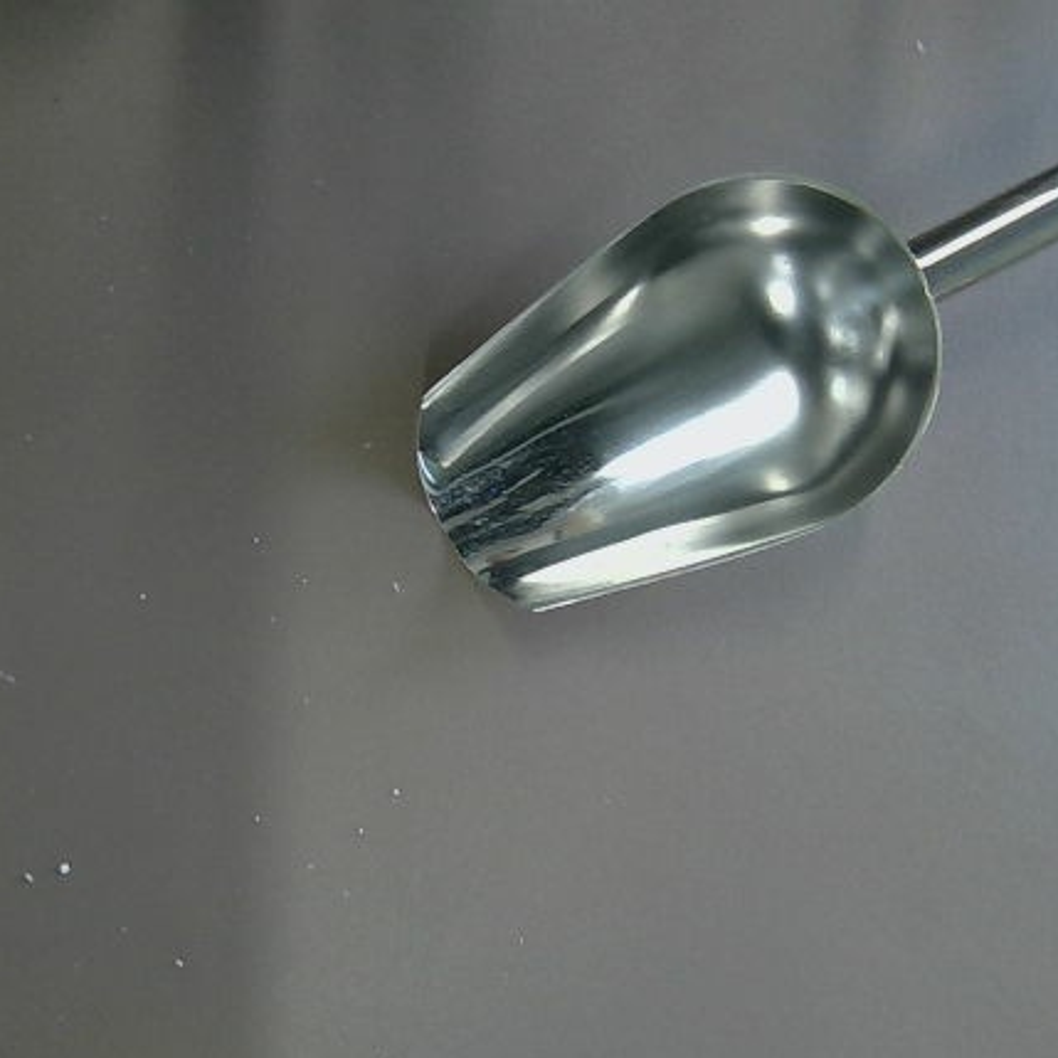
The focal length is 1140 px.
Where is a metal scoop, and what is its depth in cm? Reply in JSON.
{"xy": [689, 395], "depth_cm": 31.9}
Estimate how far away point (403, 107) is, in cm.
33.3
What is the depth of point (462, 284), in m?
0.34
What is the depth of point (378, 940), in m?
0.35
